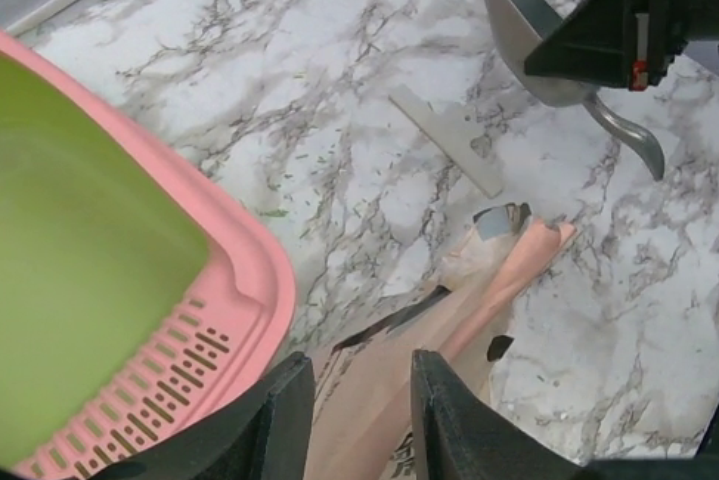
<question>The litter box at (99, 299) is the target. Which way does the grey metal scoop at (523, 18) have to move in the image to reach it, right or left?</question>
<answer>left</answer>
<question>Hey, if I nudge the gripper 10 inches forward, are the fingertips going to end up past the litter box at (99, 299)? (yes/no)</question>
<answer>yes</answer>
